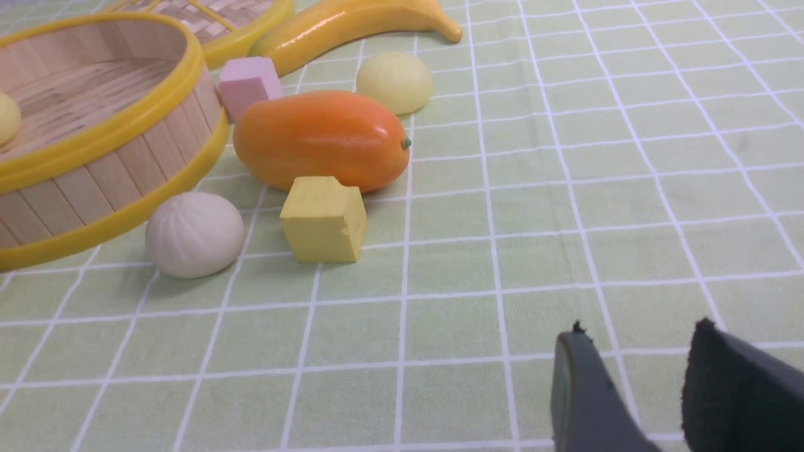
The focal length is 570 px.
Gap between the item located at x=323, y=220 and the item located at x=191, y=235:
32 mm
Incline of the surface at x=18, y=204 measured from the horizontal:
90 degrees
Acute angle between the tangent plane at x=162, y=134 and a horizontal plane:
90 degrees
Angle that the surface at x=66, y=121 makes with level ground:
2 degrees
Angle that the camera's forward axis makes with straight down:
48 degrees
